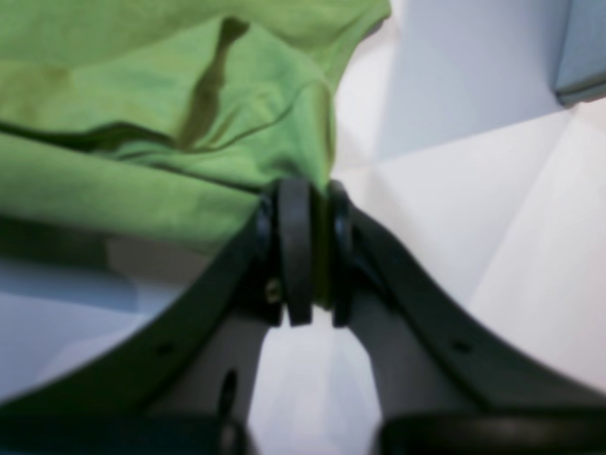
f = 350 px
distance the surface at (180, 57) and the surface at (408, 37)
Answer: Around 14.9 cm, point to point.
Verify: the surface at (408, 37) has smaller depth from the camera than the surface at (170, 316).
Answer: no
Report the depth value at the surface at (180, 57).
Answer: I'd estimate 15.4 cm.
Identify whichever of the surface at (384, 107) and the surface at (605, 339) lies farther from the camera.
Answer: The surface at (605, 339) is further away.
